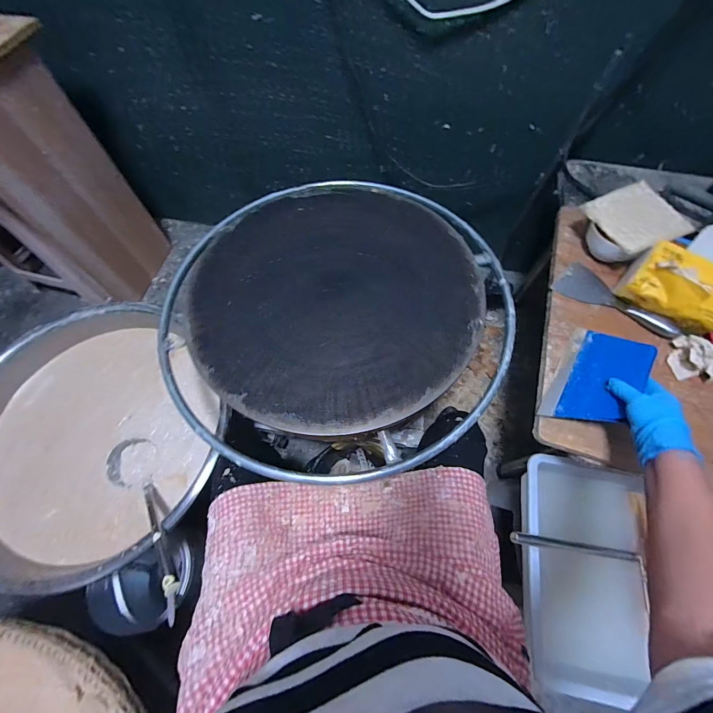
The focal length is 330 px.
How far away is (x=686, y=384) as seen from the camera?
1.861 feet

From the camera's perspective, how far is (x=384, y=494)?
0.599 m

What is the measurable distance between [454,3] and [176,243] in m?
1.216

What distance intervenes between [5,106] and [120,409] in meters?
0.734

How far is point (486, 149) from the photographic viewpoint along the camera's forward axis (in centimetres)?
94.2

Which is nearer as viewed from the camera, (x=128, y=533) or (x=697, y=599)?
(x=697, y=599)

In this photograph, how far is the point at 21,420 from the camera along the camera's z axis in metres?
0.782

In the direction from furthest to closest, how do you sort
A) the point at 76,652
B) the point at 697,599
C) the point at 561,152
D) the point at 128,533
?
the point at 561,152 > the point at 128,533 > the point at 76,652 > the point at 697,599

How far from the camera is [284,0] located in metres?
0.744

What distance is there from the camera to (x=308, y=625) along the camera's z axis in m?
0.326

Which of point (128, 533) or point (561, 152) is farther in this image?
point (561, 152)

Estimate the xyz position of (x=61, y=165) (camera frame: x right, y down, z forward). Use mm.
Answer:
(-809, -524, 899)

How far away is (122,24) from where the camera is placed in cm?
82.7

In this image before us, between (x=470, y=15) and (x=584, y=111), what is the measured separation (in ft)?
1.103

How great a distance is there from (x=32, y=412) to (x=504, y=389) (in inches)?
52.83

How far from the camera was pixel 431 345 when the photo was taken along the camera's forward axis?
1.932 ft

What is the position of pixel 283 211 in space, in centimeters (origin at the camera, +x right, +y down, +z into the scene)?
(-16.3, -32.5, 73.4)

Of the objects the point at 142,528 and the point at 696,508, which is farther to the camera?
the point at 142,528

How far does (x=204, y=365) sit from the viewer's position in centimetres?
57.5

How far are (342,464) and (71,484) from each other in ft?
2.031

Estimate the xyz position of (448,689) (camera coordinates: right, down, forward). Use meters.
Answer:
(0.061, 0.220, 0.216)

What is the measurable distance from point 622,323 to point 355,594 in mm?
660

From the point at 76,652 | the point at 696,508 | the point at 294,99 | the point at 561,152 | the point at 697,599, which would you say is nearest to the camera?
the point at 697,599
